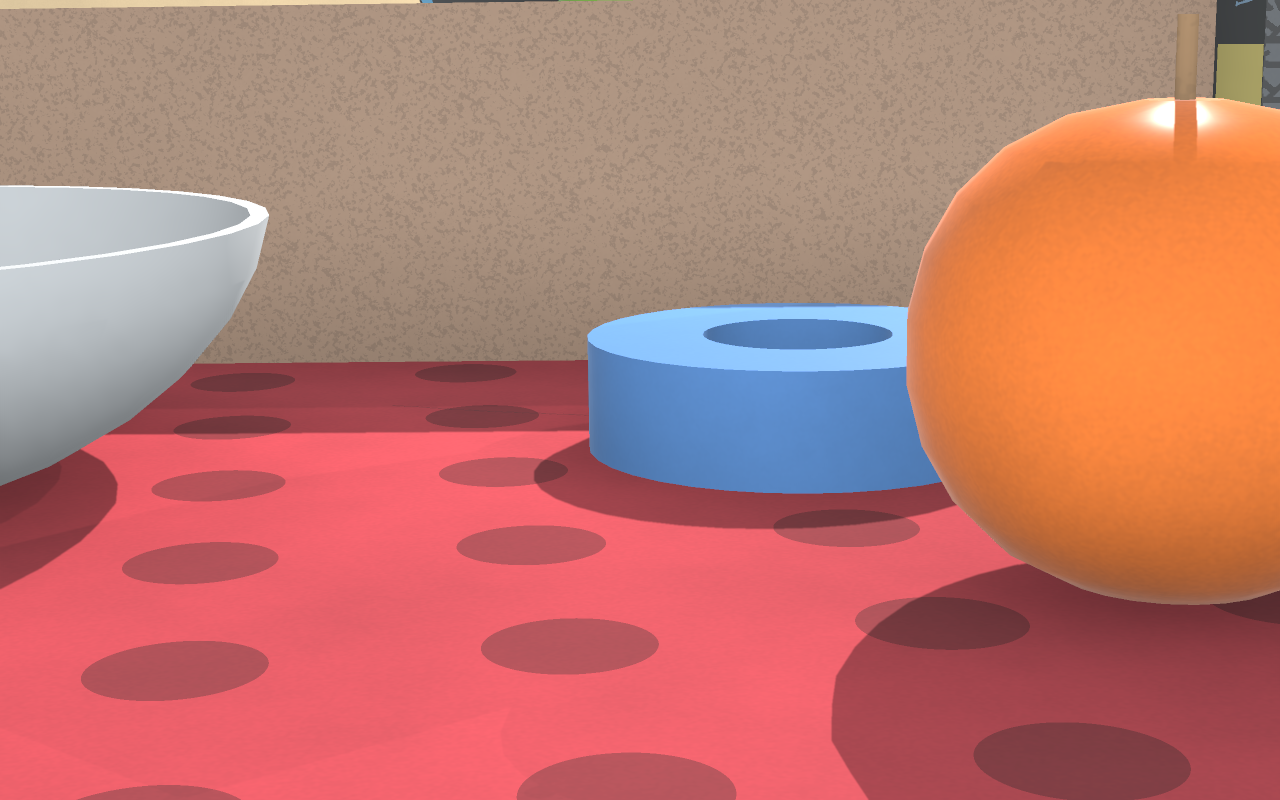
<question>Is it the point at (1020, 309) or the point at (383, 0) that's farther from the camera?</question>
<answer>the point at (383, 0)</answer>
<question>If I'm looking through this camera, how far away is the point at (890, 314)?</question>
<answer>13.8 inches</answer>
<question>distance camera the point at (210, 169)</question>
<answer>16.2 inches</answer>
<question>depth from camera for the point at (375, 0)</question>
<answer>40.2 inches</answer>
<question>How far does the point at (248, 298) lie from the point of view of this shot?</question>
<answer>16.4 inches</answer>
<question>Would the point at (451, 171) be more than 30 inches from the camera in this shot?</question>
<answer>no</answer>
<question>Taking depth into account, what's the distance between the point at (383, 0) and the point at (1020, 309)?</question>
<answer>33.2 inches</answer>
